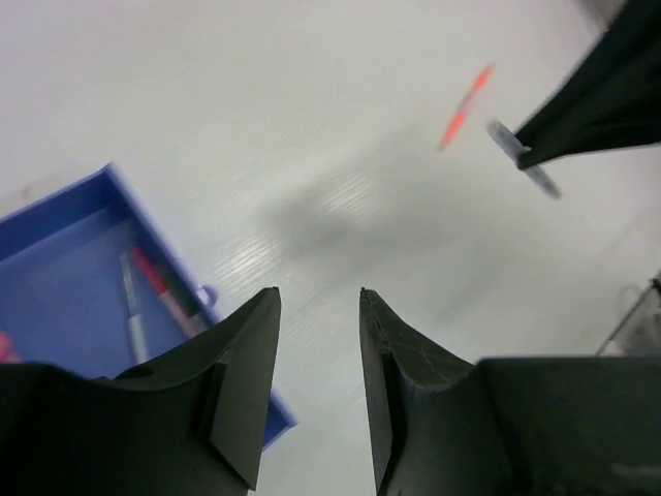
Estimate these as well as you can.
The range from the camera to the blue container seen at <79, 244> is 0.32 m.
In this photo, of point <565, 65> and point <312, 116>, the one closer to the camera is point <312, 116>.
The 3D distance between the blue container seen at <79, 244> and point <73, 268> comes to 0.02 m.
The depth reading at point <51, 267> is 0.31 m.
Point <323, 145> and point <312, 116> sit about 0.03 m from each other.
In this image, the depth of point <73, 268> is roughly 0.32 m.
